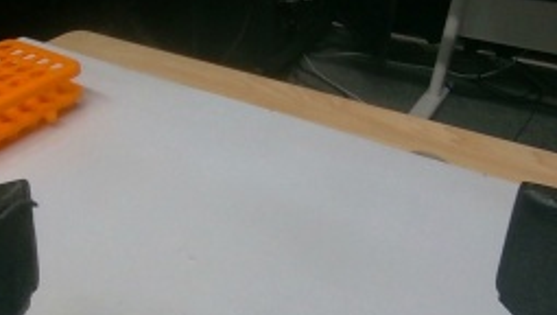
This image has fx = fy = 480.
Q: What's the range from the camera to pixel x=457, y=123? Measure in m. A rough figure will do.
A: Pixel x=457, y=123 sits about 1.70 m away.
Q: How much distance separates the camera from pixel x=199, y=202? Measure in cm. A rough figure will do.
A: Roughly 37 cm from the viewpoint.
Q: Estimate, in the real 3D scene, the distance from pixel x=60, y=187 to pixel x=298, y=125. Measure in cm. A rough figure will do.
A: Straight line: 22 cm.
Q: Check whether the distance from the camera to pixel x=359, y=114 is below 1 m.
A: yes
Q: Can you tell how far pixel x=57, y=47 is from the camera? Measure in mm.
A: 645 mm or so.
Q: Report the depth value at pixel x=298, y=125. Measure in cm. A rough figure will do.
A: That's 46 cm.
